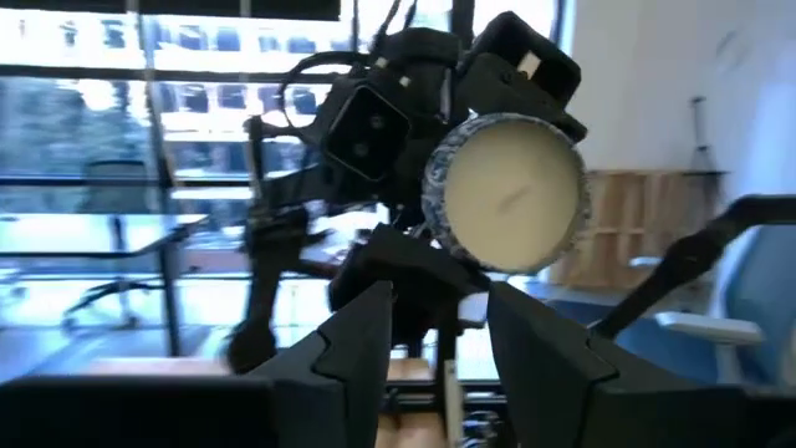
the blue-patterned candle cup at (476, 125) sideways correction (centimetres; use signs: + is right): 2
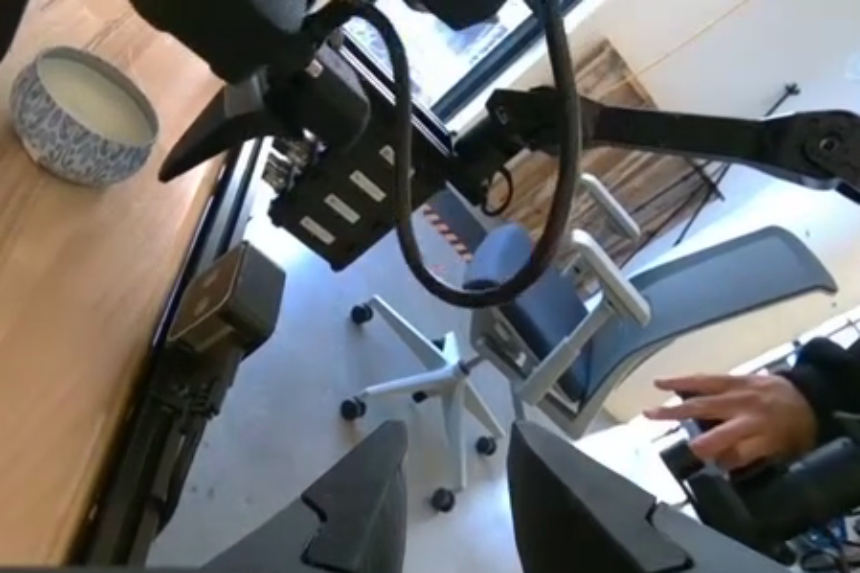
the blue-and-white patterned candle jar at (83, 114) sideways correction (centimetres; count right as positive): -15
